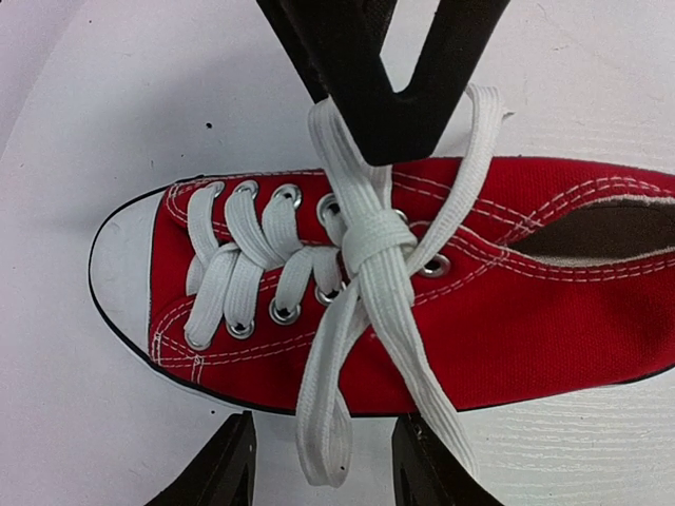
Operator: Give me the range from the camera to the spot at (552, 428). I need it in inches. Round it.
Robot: 4 inches.
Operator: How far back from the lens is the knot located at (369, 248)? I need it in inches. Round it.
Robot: 3 inches.
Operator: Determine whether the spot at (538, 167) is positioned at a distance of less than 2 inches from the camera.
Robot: No.
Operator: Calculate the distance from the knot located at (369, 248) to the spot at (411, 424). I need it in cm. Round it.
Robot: 5 centimeters.
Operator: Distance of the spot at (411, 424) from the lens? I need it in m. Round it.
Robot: 0.08 meters.
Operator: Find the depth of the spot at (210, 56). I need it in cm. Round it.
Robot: 21 centimeters.
